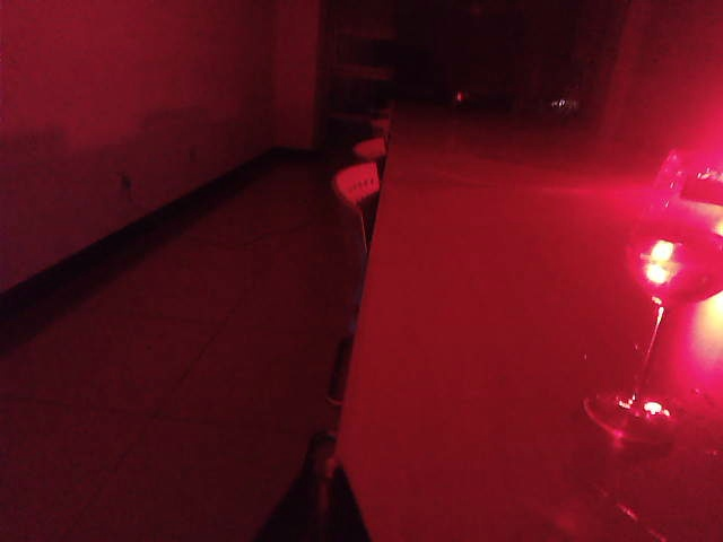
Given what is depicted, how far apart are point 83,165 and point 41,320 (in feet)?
2.41

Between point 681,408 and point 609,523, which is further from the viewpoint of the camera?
point 681,408

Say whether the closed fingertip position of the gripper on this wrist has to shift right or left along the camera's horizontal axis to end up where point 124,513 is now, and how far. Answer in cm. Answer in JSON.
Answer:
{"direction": "left", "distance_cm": 48.0}

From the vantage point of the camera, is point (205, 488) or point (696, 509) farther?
point (205, 488)

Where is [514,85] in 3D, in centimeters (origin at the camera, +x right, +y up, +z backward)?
(80.1, 104.6, -287.6)

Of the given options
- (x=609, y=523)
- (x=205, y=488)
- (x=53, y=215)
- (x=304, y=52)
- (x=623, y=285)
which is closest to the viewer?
(x=609, y=523)

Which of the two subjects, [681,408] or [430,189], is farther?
[430,189]

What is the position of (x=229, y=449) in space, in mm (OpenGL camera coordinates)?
(-328, -413, -1197)

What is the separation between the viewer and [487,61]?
115.43 inches

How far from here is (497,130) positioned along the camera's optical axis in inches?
88.39

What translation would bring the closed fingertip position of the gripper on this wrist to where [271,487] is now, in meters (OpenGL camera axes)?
(-0.203, -0.422, -1.006)

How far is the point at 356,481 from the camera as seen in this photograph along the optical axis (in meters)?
0.34

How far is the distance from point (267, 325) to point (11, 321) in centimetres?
83.3

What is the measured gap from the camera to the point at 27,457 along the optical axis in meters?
1.14

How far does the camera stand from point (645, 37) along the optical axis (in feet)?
7.68

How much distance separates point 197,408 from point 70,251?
119.7 cm

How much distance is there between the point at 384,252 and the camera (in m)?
0.78

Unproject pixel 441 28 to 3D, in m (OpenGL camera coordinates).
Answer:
(0.415, 1.445, -3.053)

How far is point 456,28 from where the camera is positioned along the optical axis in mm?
2992

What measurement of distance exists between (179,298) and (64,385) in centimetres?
56.9

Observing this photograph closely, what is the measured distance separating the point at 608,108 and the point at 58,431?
2.58m

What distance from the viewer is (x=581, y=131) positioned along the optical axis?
2509mm

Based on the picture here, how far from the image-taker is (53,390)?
4.518ft

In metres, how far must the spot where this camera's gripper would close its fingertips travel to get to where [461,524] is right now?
0.26

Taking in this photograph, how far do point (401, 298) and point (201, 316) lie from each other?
1333 mm

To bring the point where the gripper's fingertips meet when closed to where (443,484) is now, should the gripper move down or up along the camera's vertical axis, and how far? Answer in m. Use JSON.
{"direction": "down", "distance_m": 0.105}

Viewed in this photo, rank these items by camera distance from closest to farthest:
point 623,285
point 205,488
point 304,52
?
point 623,285
point 205,488
point 304,52
